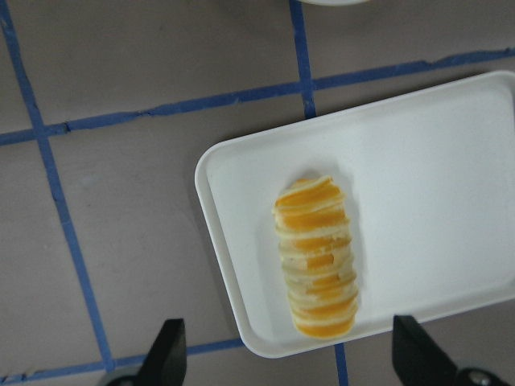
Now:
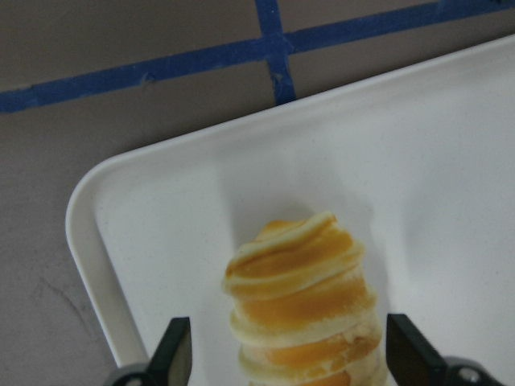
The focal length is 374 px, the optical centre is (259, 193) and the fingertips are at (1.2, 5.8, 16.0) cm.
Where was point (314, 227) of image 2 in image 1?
[321, 182]
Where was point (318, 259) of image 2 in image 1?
[321, 198]
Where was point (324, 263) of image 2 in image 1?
[324, 200]
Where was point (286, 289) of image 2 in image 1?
[305, 212]
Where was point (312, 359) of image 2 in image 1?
[316, 246]
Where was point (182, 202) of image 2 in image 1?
[252, 166]
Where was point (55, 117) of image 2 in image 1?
[189, 119]
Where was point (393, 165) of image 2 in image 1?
[366, 152]
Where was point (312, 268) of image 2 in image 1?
[318, 202]
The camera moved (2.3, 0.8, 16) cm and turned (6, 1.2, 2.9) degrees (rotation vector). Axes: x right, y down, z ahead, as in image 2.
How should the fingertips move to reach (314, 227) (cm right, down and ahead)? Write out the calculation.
In image 1: (321, 182)
Lens distortion: small
Without the rotation = (321, 182) rotated by (-6, -1.2, -2.9) degrees = (313, 218)
Parallax in y = 218 − 227 = -9 px, too small to triangulate
Estimated depth ≈ 16.1 cm
Right of the camera = (x − centre x) × depth / focal length = (314 − 259) × 16.1 / 374 = 2.4 cm
Down from the camera = (y − centre y) × depth / focal length = (227 − 193) × 16.1 / 374 = 1.5 cm
Offset = (right, down, depth) − fingertips = (2.4, 1.5, 16.1) − (1.2, 5.8, 16.0) = (1.2, -4.3, 0.1) cm
If I closed now, would that point be between the fingertips? no
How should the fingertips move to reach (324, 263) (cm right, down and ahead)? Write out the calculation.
In image 1: (324, 200)
Lens distortion: small
Without the rotation = (324, 200) rotated by (-6, -1.2, -2.9) degrees = (318, 236)
Parallax in y = 236 − 263 = -27 px
Pixels from centre = 236 − 193 = 43 px
Depth = (focal length × move down − pixels from centre × move ahead) / parallax = (374 × 0.8 − 43 × 16) / (-27) = (299.2 − 688) / (-27) = -388.8 / (-27) = 14.4 cm
Right of the camera = (x − centre x) × depth / focal length = (324 − 259) × 14.4 / 374 = 2.5 cm
Down from the camera = (y − centre y) × depth / focal length = (263 − 193) × 14.4 / 374 = 2.7 cm
Offset = (right, down, depth) − fingertips = (2.5, 2.7, 14.4) − (1.2, 5.8, 16.0) = (1.3, -3.1, -1.6) cm
If I closed now, would that point be between the fingertips? no
